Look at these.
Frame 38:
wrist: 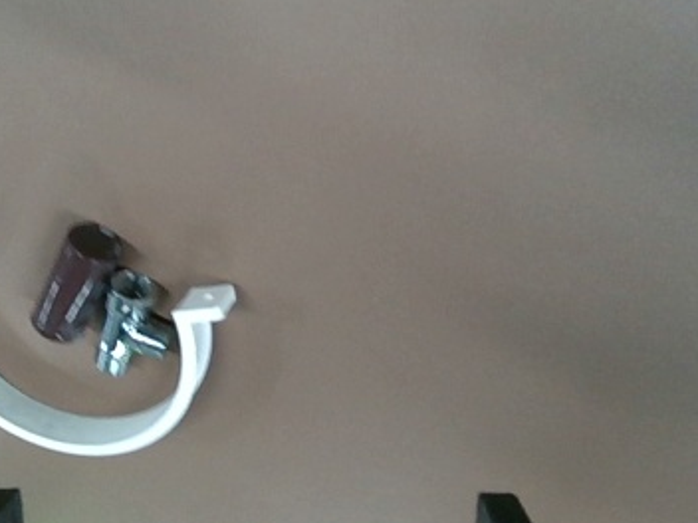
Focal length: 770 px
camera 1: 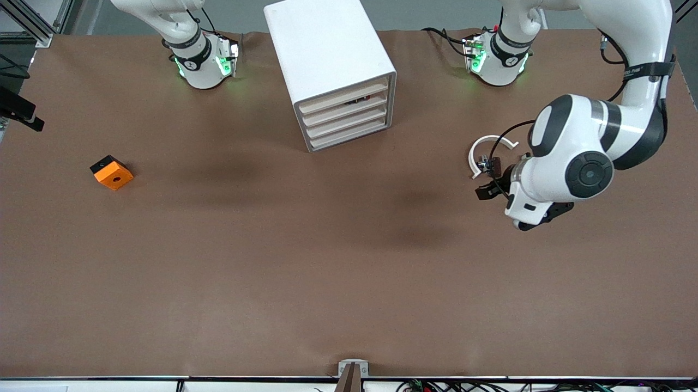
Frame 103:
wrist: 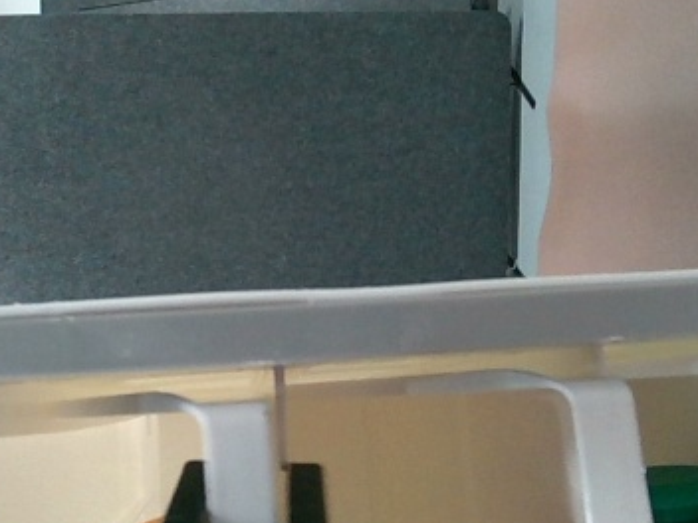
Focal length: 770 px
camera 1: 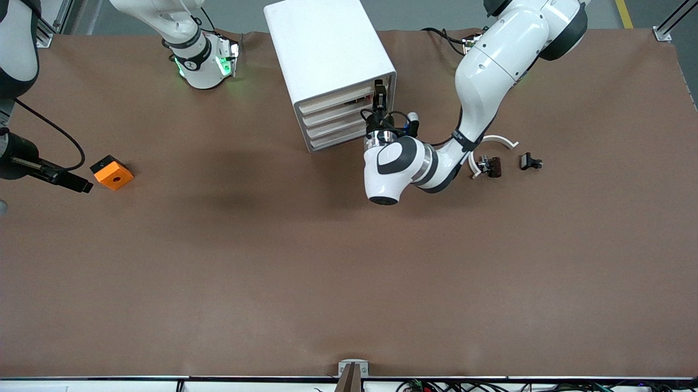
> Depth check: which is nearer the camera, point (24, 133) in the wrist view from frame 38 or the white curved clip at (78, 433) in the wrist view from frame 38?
point (24, 133) in the wrist view from frame 38
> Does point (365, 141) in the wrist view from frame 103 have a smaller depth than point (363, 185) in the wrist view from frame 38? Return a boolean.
false
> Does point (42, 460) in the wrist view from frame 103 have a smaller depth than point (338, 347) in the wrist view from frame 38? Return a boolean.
true
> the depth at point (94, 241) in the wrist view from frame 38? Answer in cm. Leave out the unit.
37.9
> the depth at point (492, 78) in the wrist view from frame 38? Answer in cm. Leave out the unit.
33.0
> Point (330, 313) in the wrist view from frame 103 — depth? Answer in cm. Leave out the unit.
13.7
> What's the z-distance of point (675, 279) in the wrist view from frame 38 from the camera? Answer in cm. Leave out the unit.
36.3
